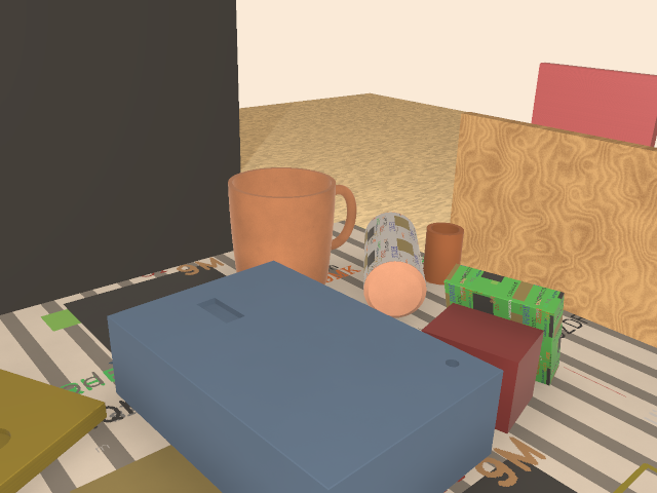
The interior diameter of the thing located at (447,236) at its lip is 2.7 centimetres.
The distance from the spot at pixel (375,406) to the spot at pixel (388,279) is 20.7 centimetres.
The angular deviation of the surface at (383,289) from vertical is 0°.
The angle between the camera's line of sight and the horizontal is 22°.
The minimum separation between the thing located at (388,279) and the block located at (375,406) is 6.8 centimetres.
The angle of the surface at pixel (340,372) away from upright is 90°.
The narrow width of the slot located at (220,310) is 1.5 centimetres.
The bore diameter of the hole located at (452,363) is 0.8 centimetres.
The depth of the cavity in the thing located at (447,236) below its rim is 4.4 centimetres.
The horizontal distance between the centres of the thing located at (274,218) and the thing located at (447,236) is 15.6 centimetres.
